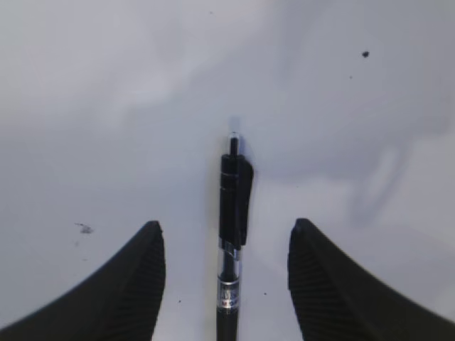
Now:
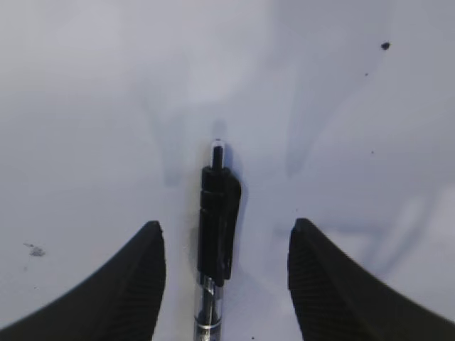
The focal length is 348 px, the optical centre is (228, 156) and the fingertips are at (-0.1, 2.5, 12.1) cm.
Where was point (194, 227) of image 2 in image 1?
[216, 202]
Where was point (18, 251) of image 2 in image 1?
[70, 230]
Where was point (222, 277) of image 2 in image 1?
[239, 243]
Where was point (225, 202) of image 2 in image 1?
[239, 182]
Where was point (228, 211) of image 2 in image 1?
[242, 189]
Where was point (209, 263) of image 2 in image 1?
[228, 232]
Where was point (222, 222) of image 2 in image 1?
[239, 198]
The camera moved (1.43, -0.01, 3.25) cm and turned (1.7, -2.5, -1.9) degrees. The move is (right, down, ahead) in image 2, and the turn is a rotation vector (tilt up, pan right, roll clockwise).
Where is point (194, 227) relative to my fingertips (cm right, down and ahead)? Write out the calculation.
Same point in image 1: (216, 202)
Lens distortion: small
Without the rotation = (216, 202) rotated by (-1.7, 2.5, 1.9) degrees = (229, 212)
Parallax in x = 229 − 194 = 35 px
Pixels from centre = 229 − 228 = 1 px
Depth = (focal length × move right − pixels from centre × move ahead) ÷ parallax = (348 × 1.43 − 1 × 3.25) ÷ 35 = (497.64 − 3.25) ÷ 35 = 494.39 ÷ 35 = 14.1 cm
Right of the camera = (x − centre x) × depth ÷ focal length = (194 − 228) × 14.1 ÷ 348 = -1.4 cm
Down from the camera = (y − centre y) × depth ÷ focal length = (227 − 156) × 14.1 ÷ 348 = 2.9 cm
From the fingertips = (right, down, depth) − fingertips = (-1.4, 2.9, 14.1) − (-0.1, 2.5, 12.1) = (-1.3, 0.4, 2.0) cm
Between the fingers? no
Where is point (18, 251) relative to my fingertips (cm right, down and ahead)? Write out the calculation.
Same point in image 1: (70, 230)
Lens distortion: small
Without the rotation = (70, 230) rotated by (-1.7, 2.5, 1.9) degrees = (85, 234)
Parallax in x = 85 − 18 = 67 px
Pixels from centre = 85 − 228 = -143 px
Depth = (focal length × move right − pixels from centre × move ahead) ÷ parallax = (348 × 1.43 − (-143) × 3.25) ÷ 67 = (497.64 − (-464.75)) ÷ 67 = 962.39 ÷ 67 = 14.4 cm
Right of the camera = (x − centre x) × depth ÷ focal length = (18 − 228) × 14.4 ÷ 348 = -8.7 cm
Down from the camera = (y − centre y) × depth ÷ focal length = (251 − 156) × 14.4 ÷ 348 = 3.9 cm
From the fingertips = (right, down, depth) − fingertips = (-8.7, 3.9, 14.4) − (-0.1, 2.5, 12.1) = (-8.6, 1.4, 2.3) cm
Between the fingers? no
